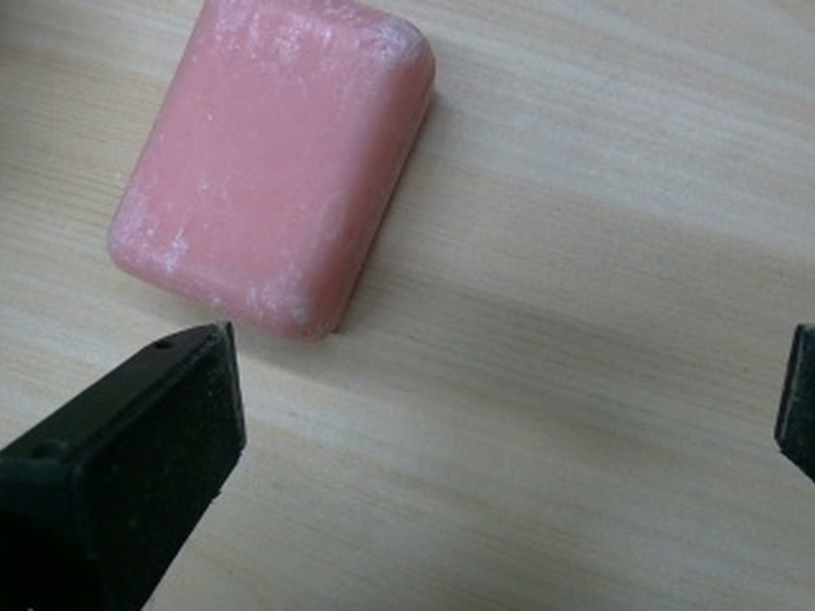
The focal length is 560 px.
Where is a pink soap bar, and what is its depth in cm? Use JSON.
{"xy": [248, 215], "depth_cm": 11.8}
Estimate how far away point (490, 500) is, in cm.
13.9
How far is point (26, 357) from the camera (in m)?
0.154
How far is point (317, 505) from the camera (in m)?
0.143
